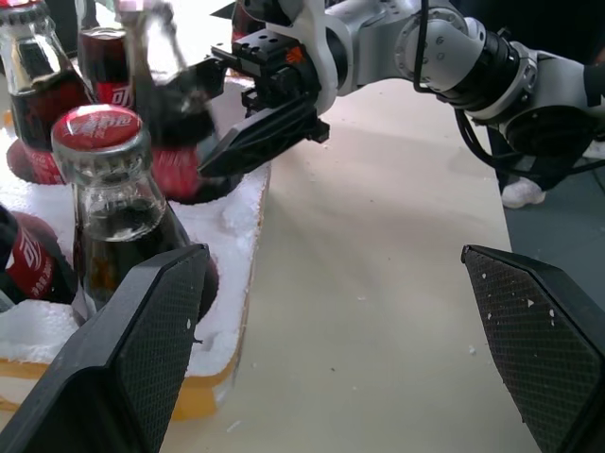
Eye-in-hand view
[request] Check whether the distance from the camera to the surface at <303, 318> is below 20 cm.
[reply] No.
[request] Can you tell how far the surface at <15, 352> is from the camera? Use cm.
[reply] 14.1
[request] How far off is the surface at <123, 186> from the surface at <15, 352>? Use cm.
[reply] 8.2
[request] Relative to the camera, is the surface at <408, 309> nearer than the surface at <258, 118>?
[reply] No.
